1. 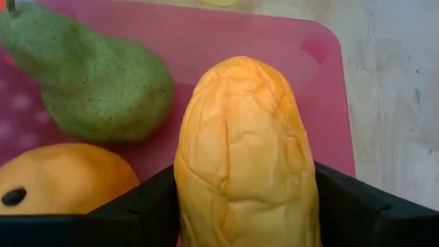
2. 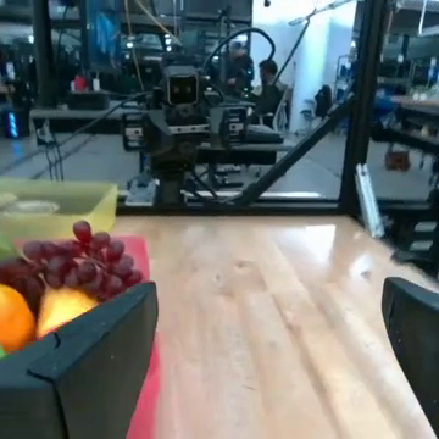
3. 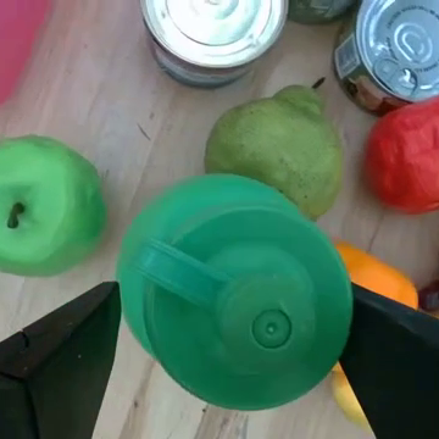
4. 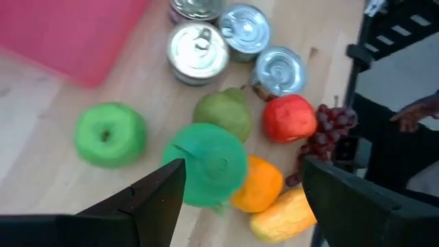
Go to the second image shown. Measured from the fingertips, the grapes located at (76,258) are 30 centimeters away.
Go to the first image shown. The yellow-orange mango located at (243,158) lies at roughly 7 centimeters from the camera.
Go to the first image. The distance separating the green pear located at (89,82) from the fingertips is 9 centimeters.
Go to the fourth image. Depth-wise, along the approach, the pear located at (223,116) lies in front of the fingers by 16 centimeters.
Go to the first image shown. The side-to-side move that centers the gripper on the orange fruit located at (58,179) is 8 centimeters left.
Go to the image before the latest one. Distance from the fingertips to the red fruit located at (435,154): 17 centimeters.
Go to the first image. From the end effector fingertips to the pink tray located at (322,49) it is 16 centimeters.
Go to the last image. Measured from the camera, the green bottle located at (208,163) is 17 centimeters away.
